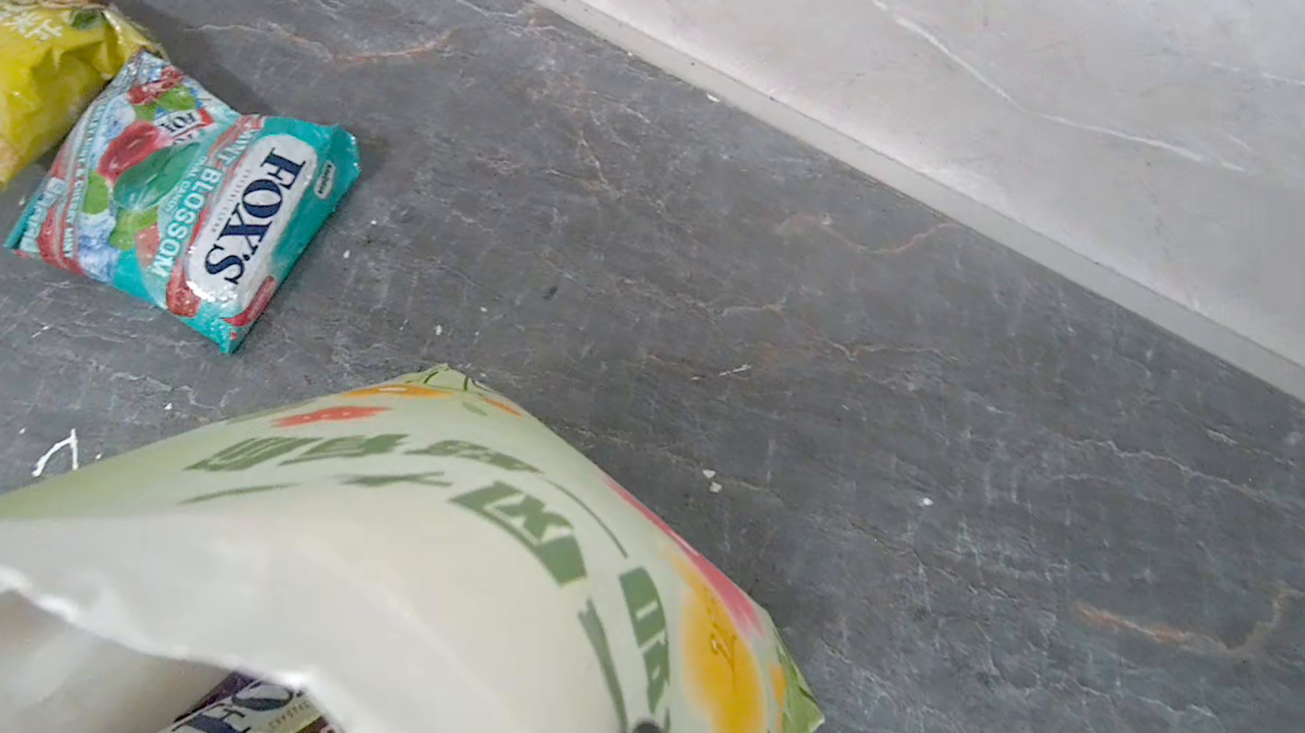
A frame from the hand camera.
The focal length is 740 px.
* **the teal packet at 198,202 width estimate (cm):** 14.0
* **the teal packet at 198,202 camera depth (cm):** 38.8
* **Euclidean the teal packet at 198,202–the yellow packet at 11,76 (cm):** 12.5
